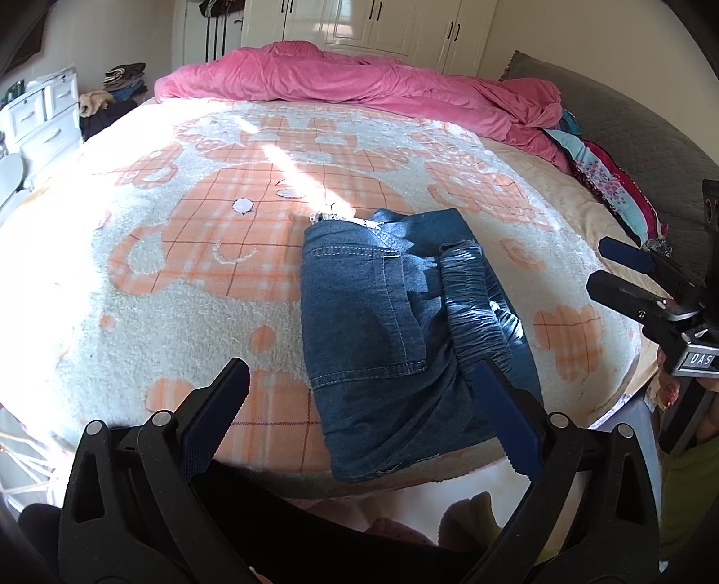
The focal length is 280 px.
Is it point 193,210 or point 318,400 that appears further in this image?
point 193,210

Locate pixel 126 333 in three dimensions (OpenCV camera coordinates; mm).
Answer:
(-189, 38, 163)

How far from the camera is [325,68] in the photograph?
0.671 meters

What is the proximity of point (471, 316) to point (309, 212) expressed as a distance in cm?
21.0

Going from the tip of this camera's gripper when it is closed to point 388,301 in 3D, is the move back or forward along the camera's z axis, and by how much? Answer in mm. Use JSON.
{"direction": "forward", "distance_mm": 51}

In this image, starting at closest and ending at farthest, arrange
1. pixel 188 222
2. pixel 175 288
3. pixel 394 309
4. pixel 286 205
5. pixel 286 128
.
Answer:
pixel 394 309 < pixel 175 288 < pixel 188 222 < pixel 286 205 < pixel 286 128

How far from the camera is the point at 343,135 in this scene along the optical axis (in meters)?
0.484

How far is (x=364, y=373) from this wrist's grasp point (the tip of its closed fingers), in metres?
0.025

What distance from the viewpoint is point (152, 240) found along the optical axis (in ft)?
0.746

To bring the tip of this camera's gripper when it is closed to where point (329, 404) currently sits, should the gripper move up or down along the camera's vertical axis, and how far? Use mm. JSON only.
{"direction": "down", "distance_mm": 33}

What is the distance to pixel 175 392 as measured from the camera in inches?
6.07

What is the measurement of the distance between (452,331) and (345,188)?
0.825 ft

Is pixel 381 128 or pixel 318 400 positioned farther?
pixel 381 128

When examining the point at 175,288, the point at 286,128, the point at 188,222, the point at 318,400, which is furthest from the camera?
the point at 286,128

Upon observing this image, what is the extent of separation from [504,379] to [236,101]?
78.8 cm

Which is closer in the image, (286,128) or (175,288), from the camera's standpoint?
(175,288)

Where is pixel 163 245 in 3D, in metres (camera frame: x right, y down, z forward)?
(-0.197, -0.042, 0.227)

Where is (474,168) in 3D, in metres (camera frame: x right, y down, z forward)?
(0.237, -0.244, 0.500)

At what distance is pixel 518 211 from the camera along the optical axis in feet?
1.324

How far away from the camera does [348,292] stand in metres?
0.183

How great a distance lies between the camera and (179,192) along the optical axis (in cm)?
28.7

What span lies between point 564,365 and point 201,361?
0.326 meters

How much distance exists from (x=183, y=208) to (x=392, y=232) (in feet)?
0.795

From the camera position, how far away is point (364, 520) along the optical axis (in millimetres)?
434

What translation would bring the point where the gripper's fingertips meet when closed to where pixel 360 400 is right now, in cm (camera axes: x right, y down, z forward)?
(0.1, 2.8, 1.2)

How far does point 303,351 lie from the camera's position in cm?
19.1

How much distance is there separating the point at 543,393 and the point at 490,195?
34.9 centimetres
